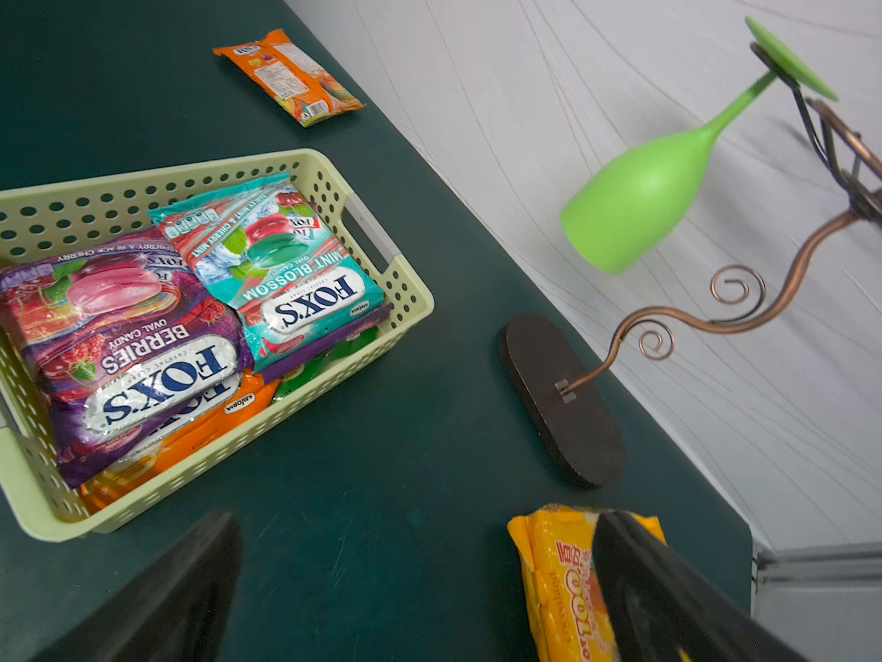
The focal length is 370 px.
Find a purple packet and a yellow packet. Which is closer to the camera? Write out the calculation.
Purple packet: pixel (122, 336), depth ≈ 25.5 cm
Yellow packet: pixel (552, 534), depth ≈ 33.5 cm
Depths: 25.5 < 33.5
Closer: purple packet
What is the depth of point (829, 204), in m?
0.371
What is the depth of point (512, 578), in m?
0.354
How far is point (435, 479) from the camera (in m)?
0.369
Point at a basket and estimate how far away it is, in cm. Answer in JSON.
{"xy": [9, 226], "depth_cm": 24.7}
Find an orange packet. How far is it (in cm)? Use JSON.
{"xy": [291, 76], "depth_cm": 55.5}
